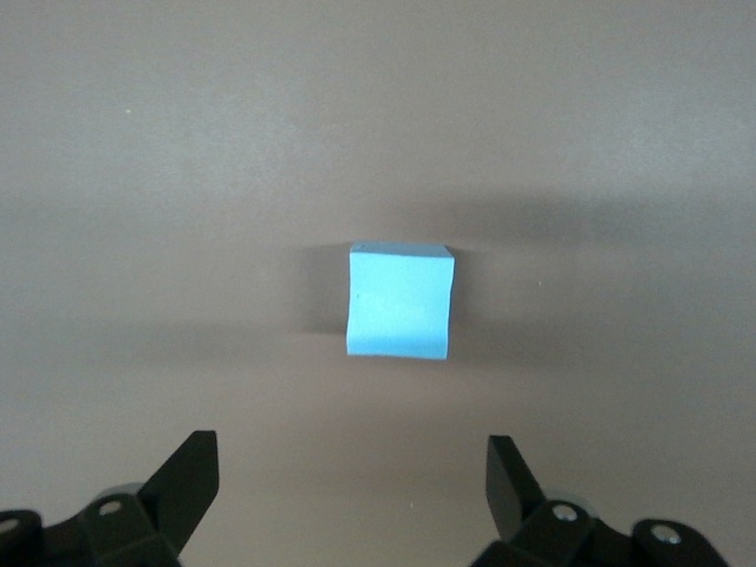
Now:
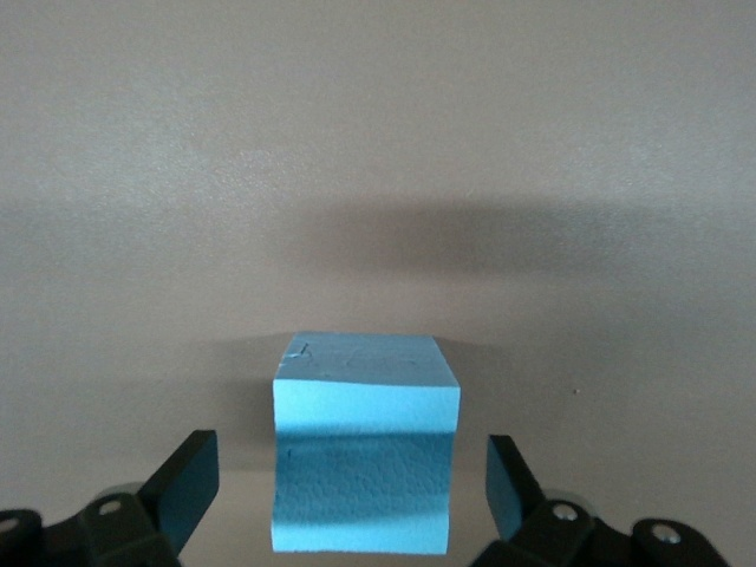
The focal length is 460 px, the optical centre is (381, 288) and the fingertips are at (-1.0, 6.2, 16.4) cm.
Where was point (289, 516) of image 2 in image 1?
[357, 331]
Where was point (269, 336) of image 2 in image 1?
[339, 244]
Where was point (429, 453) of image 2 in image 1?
[435, 297]
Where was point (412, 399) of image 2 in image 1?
[427, 266]
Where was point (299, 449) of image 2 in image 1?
[363, 294]
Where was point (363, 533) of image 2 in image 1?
[397, 343]
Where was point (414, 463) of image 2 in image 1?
[426, 302]
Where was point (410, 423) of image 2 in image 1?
[425, 279]
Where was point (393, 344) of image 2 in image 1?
[418, 246]
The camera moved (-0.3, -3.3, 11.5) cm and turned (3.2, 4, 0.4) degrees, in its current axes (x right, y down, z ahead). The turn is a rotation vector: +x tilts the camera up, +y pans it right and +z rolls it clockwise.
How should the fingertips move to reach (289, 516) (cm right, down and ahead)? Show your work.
Match in image 1: (357, 331)
Lens distortion: small
Corrected for the turn = (357, 331) rotated by (-3.2, -4, -0.4) degrees = (325, 358)
Shift in y = 358 - 516 = -158 px
Pixels from centre = 358 - 288 = 70 px
Depth = (focal length * move down - pixels from centre * move ahead) / shift = (460 * (-3.3) - 70 * 11.5) / (-158) = (-1518 - 805) / (-158) = -2323 / (-158) = 14.7 cm
Right of the camera = (x - centre x) * depth / focal length = (289 - 381) * 14.7 / 460 = -2.9 cm
Down from the camera = (y - centre y) * depth / focal length = (516 - 288) * 14.7 / 460 = 7.3 cm
From the fingertips = (right, down, depth) - fingertips = (-2.9, 7.3, 14.7) - (-1.0, 6.2, 16.4) = (-1.9, 1.1, -1.7) cm
Would closing now pinch that exact spot? yes
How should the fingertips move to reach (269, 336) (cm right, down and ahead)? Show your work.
Match in image 1: (339, 244)
Lens distortion: small
Corrected for the turn = (339, 244) rotated by (-3.2, -4, -0.4) degrees = (306, 270)
Shift in y = 270 - 336 = -66 px
Pixels from centre = 270 - 288 = -18 px
Depth = (focal length * move down - pixels from centre * move ahead) / shift = (460 * (-3.3) - (-18) * 11.5) / (-66) = (-1518 - (-207)) / (-66) = -1311 / (-66) = 19.9 cm
Right of the camera = (x - centre x) * depth / focal length = (269 - 381) * 19.9 / 460 = -4.8 cm
Down from the camera = (y - centre y) * depth / focal length = (336 - 288) * 19.9 / 460 = 2.1 cm
From the fingertips = (right, down, depth) - fingertips = (-4.8, 2.1, 19.9) - (-1.0, 6.2, 16.4) = (-3.8, -4.1, 3.5) cm
Would closing now pinch that exact spot? no
